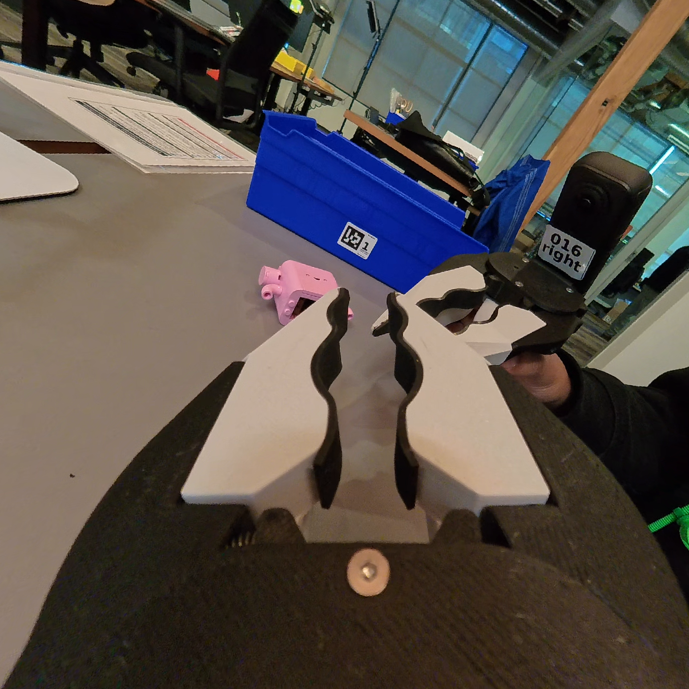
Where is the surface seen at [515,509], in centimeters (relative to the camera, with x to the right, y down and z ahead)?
(3.0, 2.8, 6.1)

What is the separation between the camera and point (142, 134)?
17.35 inches

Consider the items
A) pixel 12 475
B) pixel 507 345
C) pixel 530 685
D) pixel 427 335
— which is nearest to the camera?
pixel 530 685

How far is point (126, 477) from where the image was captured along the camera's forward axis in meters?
0.072

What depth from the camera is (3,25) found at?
8.529 ft

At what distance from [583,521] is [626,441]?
32.6cm

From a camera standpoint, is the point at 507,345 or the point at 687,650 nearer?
the point at 687,650

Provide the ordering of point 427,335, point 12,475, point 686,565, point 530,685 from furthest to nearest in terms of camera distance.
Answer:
point 686,565, point 12,475, point 427,335, point 530,685

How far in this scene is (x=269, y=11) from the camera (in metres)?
1.632

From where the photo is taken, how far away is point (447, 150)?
1.466 meters

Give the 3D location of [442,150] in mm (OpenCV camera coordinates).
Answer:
(422, -832, 1450)

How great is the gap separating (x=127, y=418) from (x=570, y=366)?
0.331 m

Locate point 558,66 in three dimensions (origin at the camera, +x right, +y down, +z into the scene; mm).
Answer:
(2860, -3718, 4360)

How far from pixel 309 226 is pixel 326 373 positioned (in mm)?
361

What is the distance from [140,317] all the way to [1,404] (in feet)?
0.261

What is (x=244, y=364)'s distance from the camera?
97 millimetres

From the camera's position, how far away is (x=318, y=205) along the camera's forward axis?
0.402 metres

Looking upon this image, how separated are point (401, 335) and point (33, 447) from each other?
0.147m

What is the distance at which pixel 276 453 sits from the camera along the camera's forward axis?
74 millimetres

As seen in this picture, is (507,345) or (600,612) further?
(507,345)

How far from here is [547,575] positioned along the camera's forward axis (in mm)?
49

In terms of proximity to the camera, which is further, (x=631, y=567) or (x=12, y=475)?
(x=12, y=475)
